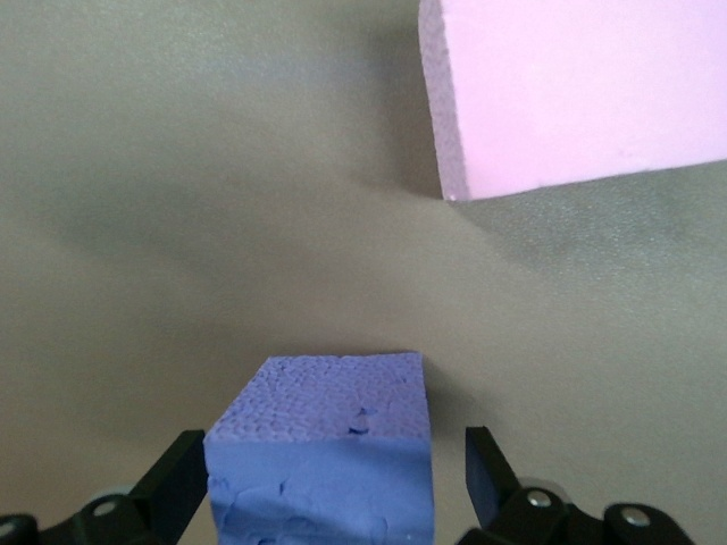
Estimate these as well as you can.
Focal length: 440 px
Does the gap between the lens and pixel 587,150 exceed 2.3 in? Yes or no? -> Yes
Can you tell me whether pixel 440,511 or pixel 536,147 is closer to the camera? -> Pixel 536,147
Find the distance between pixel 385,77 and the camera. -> 5.9 in
